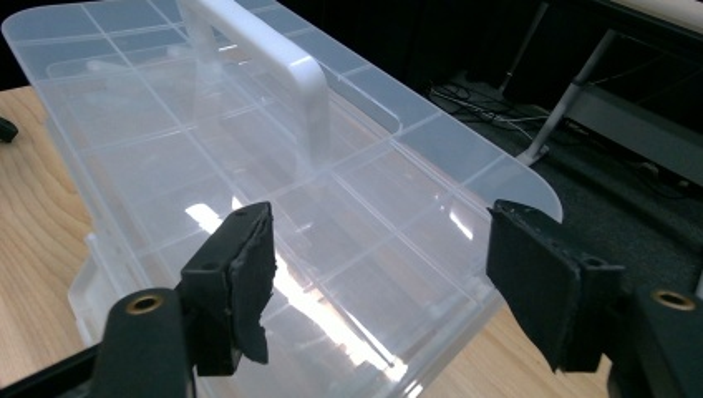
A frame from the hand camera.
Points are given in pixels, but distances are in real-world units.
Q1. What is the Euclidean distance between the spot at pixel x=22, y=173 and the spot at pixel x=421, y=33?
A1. 144 centimetres

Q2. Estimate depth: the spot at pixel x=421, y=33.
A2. 148 centimetres

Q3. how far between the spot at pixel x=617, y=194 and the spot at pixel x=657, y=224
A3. 18 centimetres

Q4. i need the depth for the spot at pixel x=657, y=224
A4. 145 centimetres

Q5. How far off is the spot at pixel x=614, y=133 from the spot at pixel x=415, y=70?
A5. 83 centimetres

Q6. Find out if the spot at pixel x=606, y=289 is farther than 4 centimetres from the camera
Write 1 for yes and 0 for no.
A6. 1

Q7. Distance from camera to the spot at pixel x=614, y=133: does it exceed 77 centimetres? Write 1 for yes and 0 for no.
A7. 1

